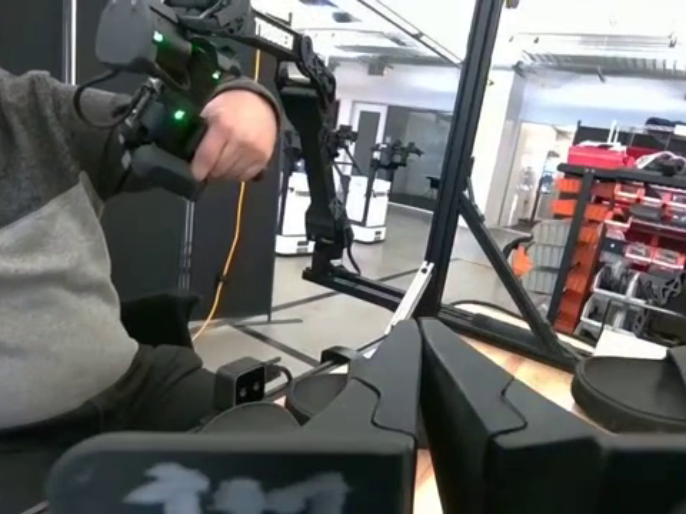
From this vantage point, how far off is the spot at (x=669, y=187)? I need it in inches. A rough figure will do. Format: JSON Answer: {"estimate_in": 69}
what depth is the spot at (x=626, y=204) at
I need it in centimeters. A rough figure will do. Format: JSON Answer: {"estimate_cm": 195}
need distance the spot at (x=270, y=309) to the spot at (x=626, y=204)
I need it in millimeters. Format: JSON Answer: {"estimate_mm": 1824}
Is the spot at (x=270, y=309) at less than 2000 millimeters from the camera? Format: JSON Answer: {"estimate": false}
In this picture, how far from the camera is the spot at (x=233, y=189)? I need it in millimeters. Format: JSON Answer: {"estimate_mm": 2171}
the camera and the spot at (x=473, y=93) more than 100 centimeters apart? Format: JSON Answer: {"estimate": false}
